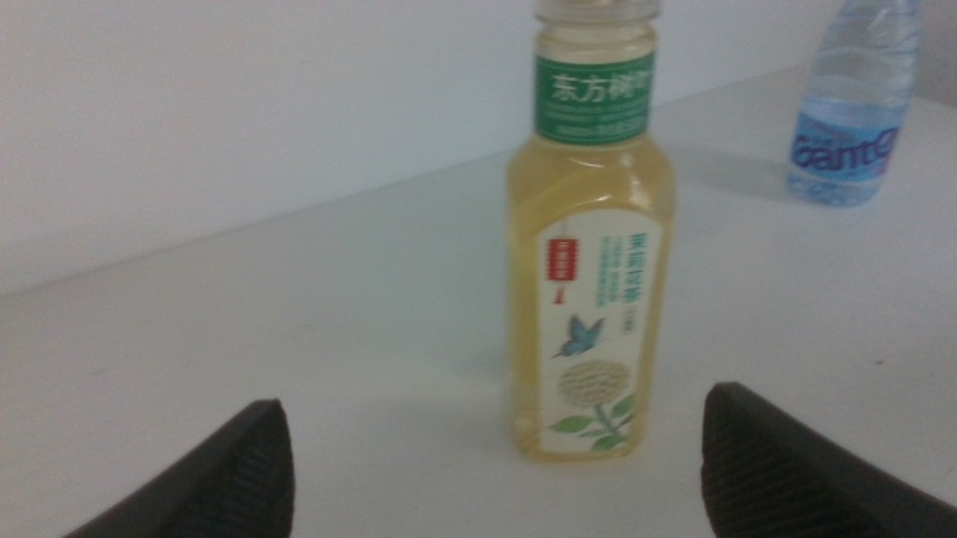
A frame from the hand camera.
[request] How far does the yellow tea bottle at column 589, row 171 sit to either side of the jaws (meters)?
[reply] That's 0.035 m to the right.
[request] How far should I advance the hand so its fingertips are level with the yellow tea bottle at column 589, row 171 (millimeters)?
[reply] 128 mm in the pointing direction.
